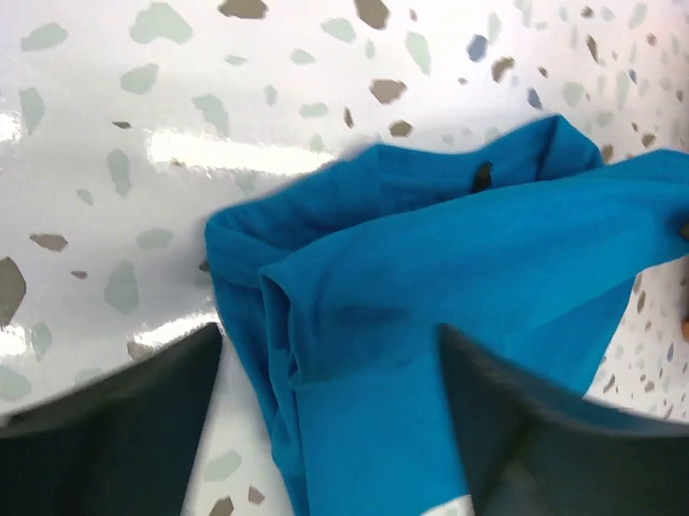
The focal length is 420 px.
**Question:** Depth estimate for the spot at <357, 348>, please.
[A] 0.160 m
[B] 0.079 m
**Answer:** A

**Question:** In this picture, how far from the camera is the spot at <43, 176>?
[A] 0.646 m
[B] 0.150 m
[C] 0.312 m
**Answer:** B

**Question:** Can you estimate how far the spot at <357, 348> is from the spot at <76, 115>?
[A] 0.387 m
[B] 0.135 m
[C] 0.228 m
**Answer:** B

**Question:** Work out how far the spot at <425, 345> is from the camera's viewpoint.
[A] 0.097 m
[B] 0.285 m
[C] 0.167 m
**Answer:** C

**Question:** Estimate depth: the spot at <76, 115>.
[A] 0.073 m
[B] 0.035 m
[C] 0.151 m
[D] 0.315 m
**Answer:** C

